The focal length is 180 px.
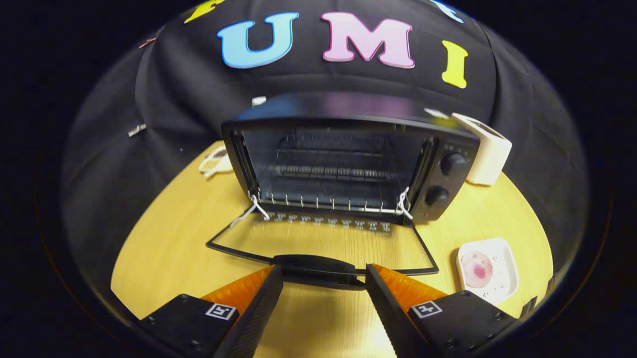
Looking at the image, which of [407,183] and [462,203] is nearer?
[407,183]

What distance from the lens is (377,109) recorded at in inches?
8.35

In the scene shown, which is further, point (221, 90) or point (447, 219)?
point (221, 90)

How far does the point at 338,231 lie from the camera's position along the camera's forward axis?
0.924 feet

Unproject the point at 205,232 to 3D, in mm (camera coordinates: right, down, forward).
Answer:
(-220, 112, 286)

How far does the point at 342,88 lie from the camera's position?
24.57 inches

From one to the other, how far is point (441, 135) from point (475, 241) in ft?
0.784

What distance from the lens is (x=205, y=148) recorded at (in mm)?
715

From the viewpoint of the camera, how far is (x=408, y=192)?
0.818 ft

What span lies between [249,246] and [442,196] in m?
0.314

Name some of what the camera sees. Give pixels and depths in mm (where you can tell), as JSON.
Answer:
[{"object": "food", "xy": [477, 268]}, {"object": "small white plate", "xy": [506, 269]}, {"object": "toaster oven door", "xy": [321, 243], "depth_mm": 263}, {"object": "wire rack", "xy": [327, 200]}]

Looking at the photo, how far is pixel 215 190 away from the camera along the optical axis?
39.9 cm

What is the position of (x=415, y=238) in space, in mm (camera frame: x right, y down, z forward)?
(160, 110, 254)

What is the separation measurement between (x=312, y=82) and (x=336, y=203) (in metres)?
0.579

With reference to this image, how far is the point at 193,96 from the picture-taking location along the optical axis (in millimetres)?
559

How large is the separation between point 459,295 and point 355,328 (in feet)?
0.545

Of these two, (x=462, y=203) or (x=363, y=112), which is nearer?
(x=363, y=112)

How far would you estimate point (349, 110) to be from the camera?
0.673ft
